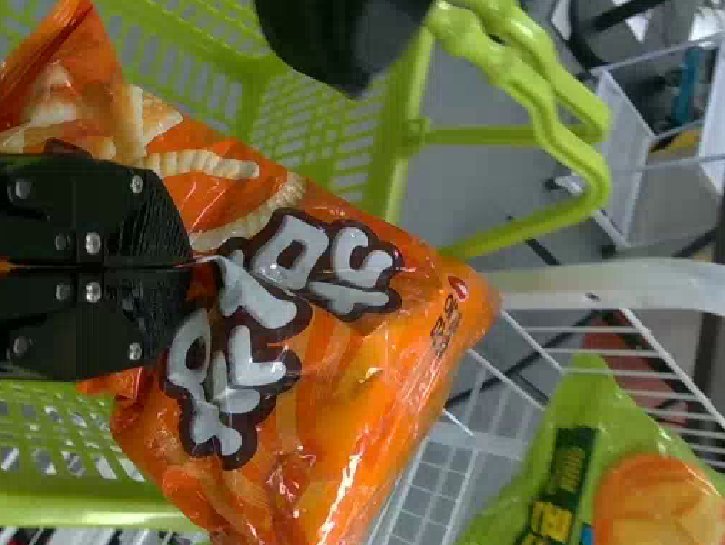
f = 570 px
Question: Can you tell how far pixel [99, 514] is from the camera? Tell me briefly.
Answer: Roughly 8.6 inches.

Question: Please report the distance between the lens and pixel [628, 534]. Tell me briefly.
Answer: Roughly 11.2 inches from the viewpoint.

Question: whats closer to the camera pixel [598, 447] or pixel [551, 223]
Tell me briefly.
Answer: Pixel [551, 223] sits closer.

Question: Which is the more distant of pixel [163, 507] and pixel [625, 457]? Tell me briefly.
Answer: The more distant is pixel [625, 457].

